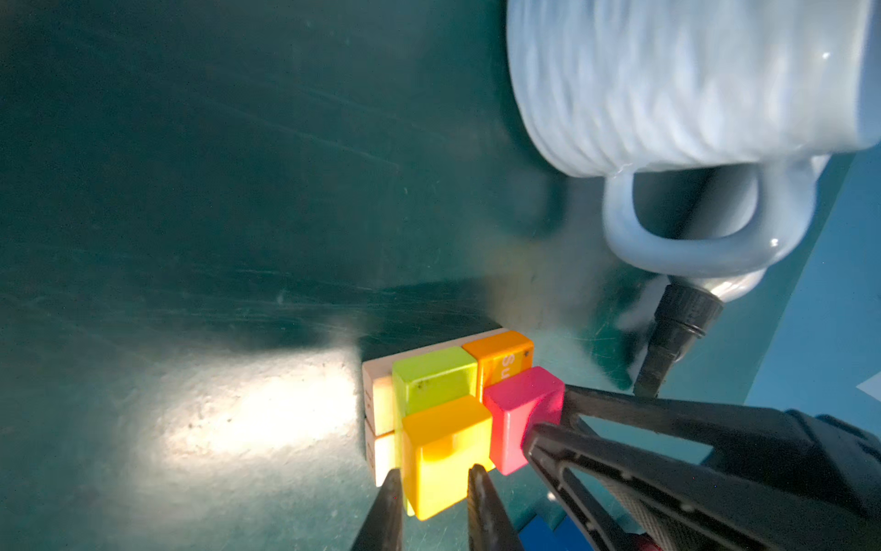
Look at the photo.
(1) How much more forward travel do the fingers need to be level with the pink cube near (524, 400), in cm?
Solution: approximately 3.0 cm
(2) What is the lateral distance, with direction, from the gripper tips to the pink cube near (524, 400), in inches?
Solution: right by 1.4 in
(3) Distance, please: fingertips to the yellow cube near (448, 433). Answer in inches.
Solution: approximately 0.6 in
